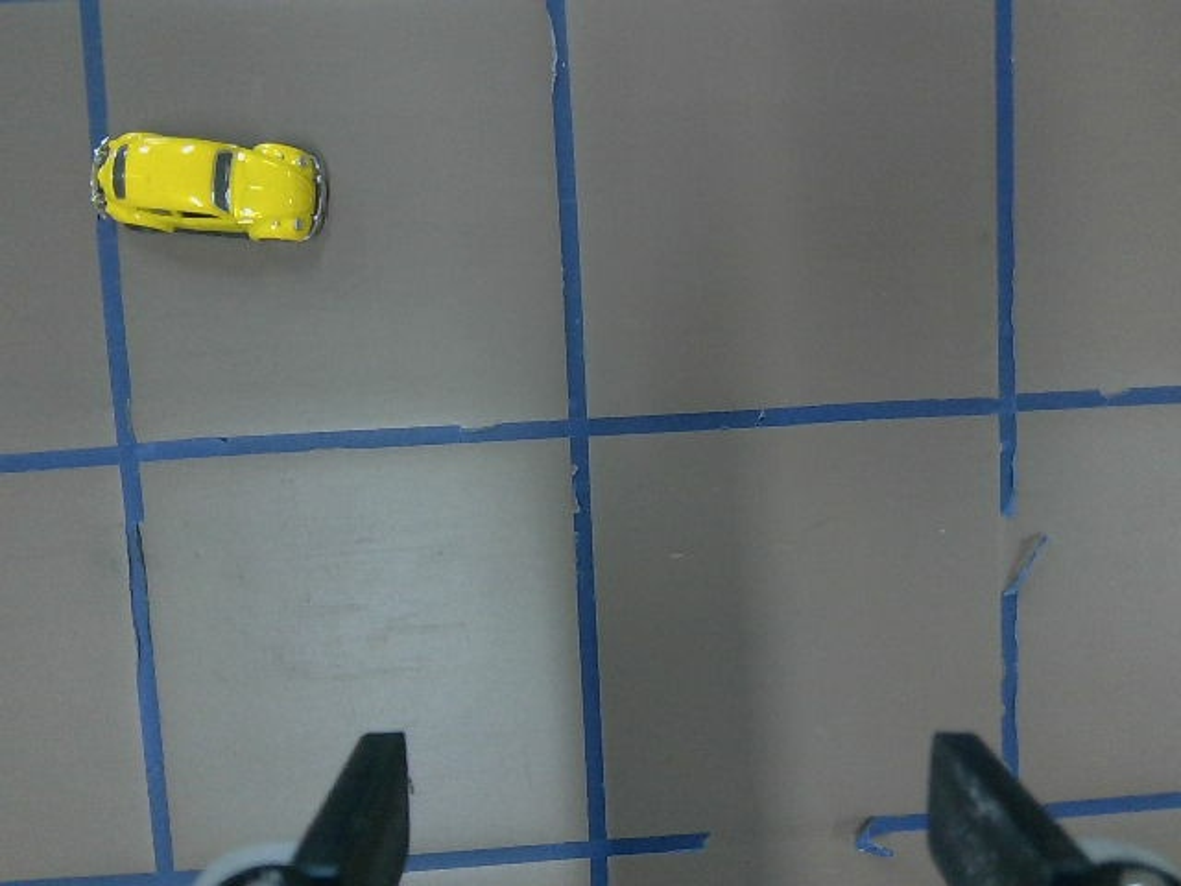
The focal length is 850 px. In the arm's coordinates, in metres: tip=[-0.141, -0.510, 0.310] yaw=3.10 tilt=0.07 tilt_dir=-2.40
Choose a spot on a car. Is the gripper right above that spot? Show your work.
Car: at (209, 185)
Going straight down, the gripper lands at: (591, 516)
Offset right in the image ≈ -0.190 m
Offset up in the image ≈ 0.174 m
Image right, in the arm's axes = (cos(yaw), sin(yaw)) = (cos(3.10), sin(3.10)) = (-0.999, 0.042)
Image up, in the arm's axes = (-sin(yaw), cos(yaw)) = (-0.042, -0.999)
Move = offset right * image right + offset up * image up = -0.190 * (-0.999, 0.042) + 0.174 * (-0.042, -0.999) = (0.183, -0.182) m
Target = tip + move = (-0.141, -0.510) + (0.183, -0.182) = (0.042, -0.692) m
Length of the move = sqrt(0.183^2 + (-0.182)^2) = 0.258 m
Lined up (within 0.02 m)? 0.258 >= 0.02, so no
